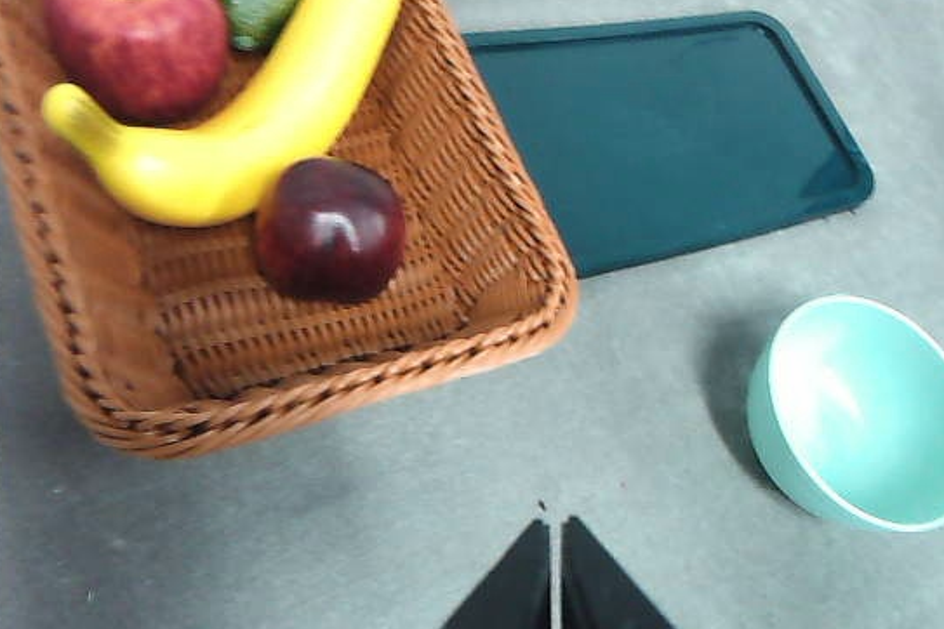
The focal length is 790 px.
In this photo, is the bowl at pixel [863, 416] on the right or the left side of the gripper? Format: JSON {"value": "right"}
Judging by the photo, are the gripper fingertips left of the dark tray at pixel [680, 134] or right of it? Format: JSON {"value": "left"}
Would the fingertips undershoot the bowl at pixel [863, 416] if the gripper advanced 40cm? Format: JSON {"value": false}
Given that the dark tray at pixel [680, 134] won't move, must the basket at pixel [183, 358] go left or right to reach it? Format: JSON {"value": "right"}
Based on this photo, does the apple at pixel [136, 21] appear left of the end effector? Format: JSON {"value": true}
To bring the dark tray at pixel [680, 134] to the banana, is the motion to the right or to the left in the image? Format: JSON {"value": "left"}
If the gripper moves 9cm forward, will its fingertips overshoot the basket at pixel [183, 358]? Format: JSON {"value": false}
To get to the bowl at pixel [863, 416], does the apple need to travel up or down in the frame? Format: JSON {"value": "down"}
